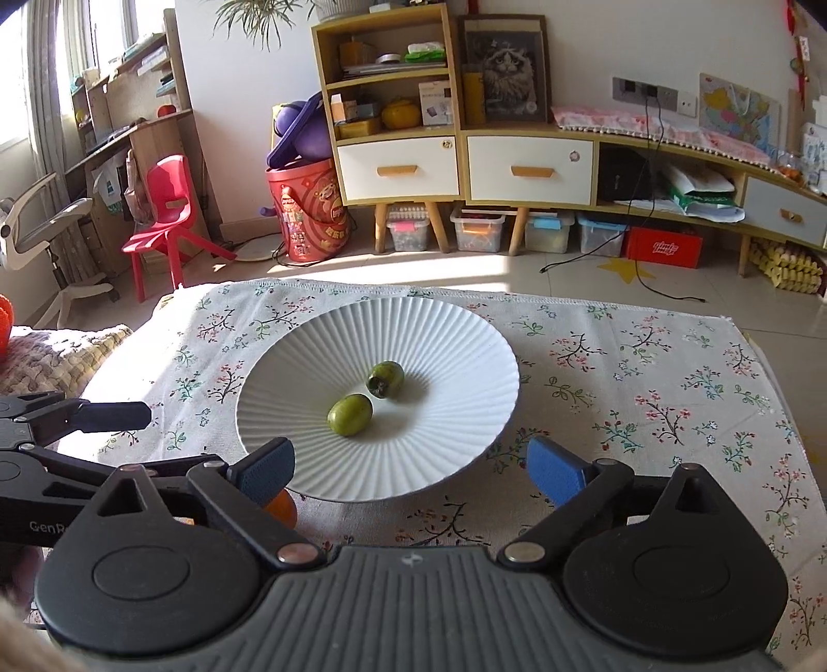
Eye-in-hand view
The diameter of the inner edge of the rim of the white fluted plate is 187 mm.
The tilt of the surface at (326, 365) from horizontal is 25°.
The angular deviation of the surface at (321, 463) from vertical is 63°.
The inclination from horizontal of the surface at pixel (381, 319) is 28°.
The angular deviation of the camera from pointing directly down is 53°.
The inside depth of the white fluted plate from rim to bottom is 36 mm.
